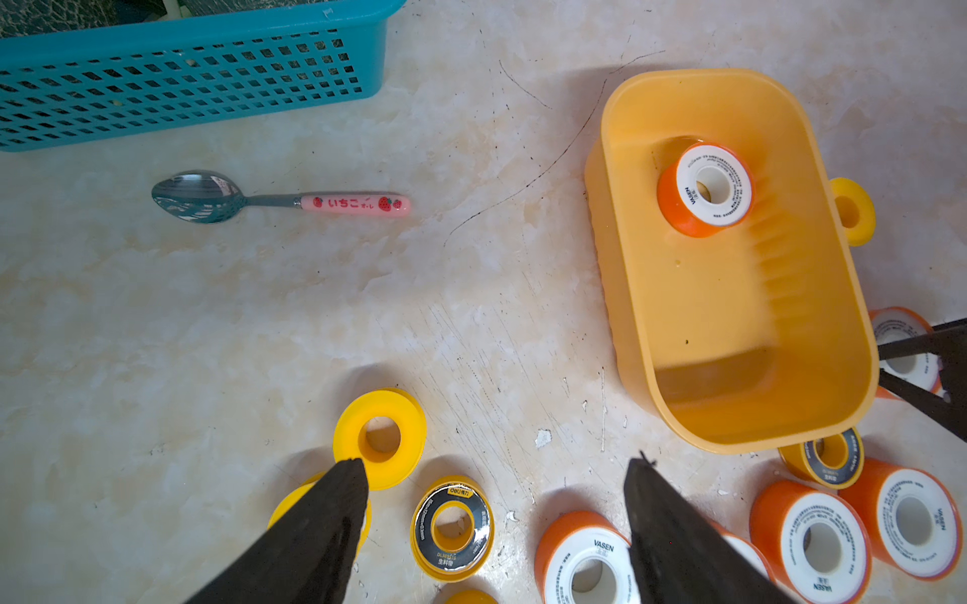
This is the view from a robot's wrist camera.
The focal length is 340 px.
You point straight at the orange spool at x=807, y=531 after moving 228 millimeters right and 163 millimeters down.
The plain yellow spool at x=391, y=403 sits 142 millimeters from the gripper's fingertips.
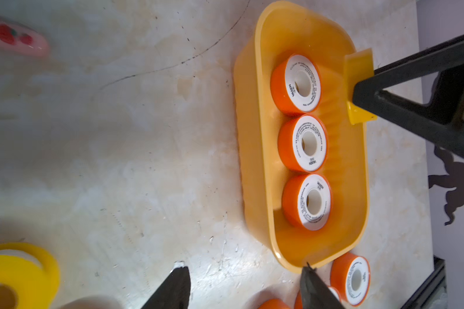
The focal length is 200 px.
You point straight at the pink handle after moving 149 millimeters left and 103 millimeters up.
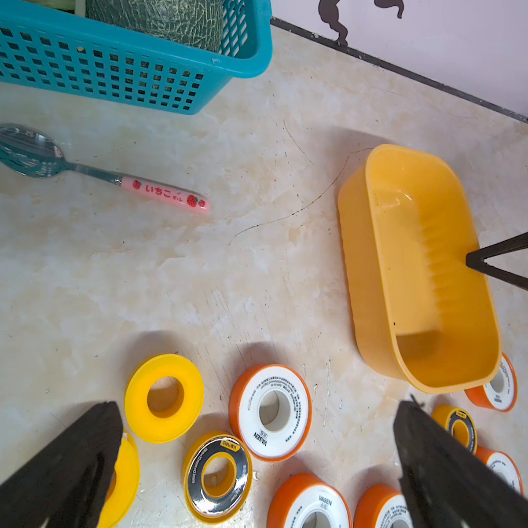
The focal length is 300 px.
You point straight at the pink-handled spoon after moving 172 millimeters left and 54 millimeters up.
